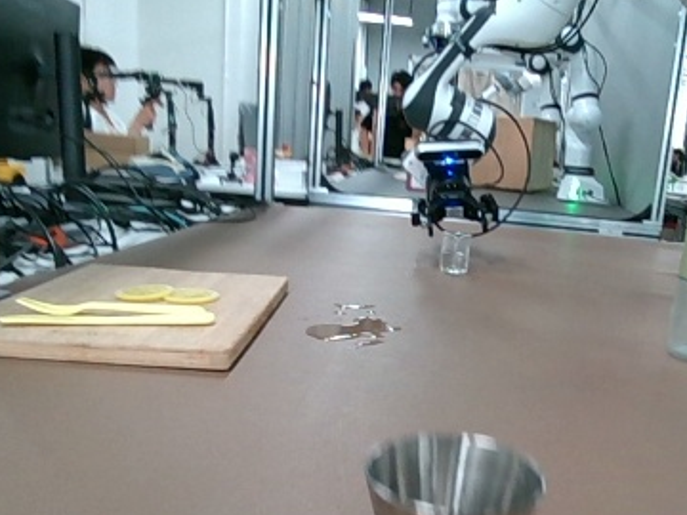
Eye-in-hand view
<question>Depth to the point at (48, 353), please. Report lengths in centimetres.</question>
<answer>62.4</answer>
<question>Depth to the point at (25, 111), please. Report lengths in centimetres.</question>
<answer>145.2</answer>
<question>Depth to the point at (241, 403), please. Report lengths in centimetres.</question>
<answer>54.5</answer>
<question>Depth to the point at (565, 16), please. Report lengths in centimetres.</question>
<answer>128.8</answer>
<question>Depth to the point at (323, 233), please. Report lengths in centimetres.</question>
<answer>153.1</answer>
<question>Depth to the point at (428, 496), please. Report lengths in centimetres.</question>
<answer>19.4</answer>
